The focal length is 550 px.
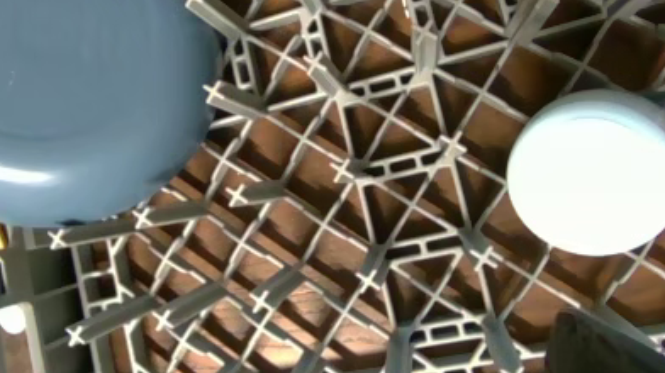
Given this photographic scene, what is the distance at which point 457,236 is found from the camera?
0.333 meters

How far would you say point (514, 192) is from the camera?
223 mm

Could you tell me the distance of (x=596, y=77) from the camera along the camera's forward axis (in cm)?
31.3

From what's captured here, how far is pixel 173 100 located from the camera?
0.286m

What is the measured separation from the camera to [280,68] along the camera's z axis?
0.345 meters

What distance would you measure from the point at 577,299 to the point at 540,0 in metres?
0.172

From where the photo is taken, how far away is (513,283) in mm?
335

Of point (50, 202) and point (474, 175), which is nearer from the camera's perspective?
point (50, 202)

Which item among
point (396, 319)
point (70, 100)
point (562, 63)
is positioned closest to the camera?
point (70, 100)

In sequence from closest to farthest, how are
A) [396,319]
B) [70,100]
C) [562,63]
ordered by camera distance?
[70,100] < [562,63] < [396,319]

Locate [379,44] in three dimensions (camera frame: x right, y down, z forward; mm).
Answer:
(28, -88, 340)

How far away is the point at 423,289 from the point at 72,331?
0.199m

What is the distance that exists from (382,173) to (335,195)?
0.033 m

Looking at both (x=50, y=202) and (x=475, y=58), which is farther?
(x=475, y=58)

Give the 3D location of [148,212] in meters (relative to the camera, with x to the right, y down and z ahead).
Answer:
(-0.097, 0.014, 0.281)

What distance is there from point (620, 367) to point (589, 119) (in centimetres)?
14.7

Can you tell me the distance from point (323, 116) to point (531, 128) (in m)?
0.148

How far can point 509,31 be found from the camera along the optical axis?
31.6cm

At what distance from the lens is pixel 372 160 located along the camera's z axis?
34.3 centimetres

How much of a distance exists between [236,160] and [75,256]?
131 millimetres

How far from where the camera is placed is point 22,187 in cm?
26.5

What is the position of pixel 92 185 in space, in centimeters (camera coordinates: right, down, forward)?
(-12.4, 0.0, 27.4)

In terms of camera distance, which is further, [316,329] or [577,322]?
[316,329]
